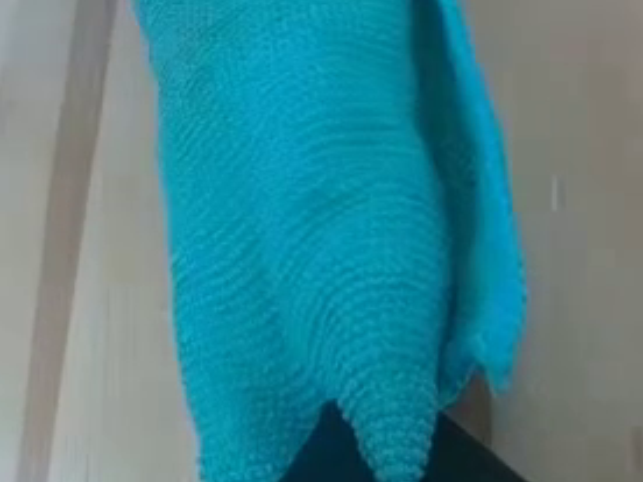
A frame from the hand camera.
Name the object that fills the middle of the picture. A turquoise textured cloth
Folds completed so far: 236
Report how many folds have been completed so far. 236 folds
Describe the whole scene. A bright turquoise cloth with a ribbed, knit-like texture hangs or lies over a pale wood-toned surface. Its lower end is gathered between dark gripper tips at the bottom edge, and a darker brown stripe runs down the left side of the surface.
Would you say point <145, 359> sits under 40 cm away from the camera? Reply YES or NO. YES
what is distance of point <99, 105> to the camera roughly 19.0 cm
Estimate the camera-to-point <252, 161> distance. roughly 12.4 cm
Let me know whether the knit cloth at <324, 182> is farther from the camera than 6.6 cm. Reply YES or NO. YES
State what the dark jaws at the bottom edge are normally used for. Gripping and picking things up
